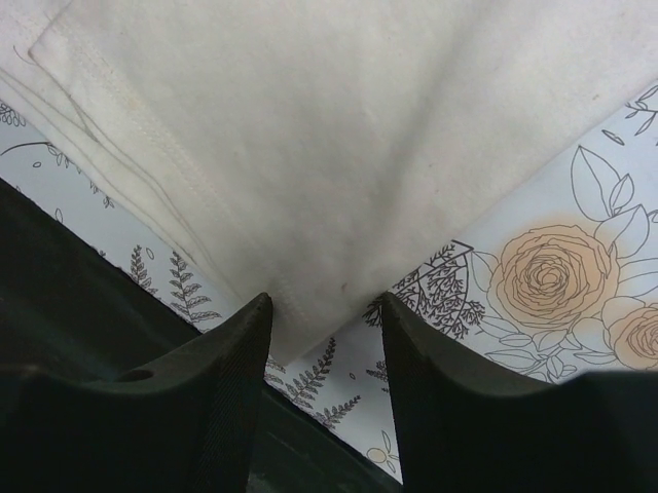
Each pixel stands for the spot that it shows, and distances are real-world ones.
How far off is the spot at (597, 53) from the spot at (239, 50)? About 10.9cm, straight-line.
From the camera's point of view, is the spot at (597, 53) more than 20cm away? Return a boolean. false
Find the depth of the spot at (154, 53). The spot at (154, 53) sits about 13.0cm away.
